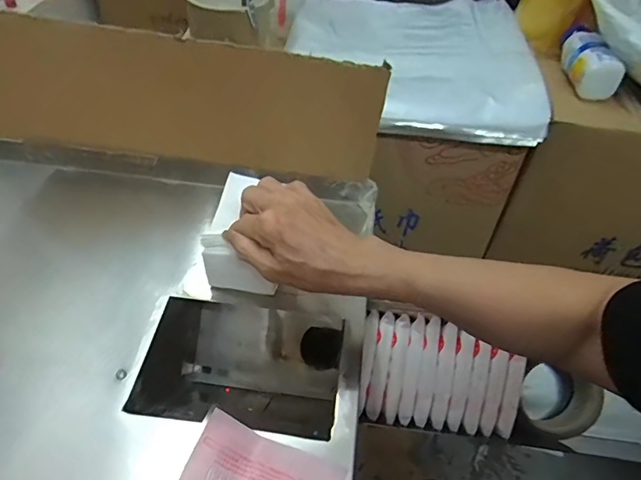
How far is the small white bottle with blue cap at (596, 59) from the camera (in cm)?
60.3
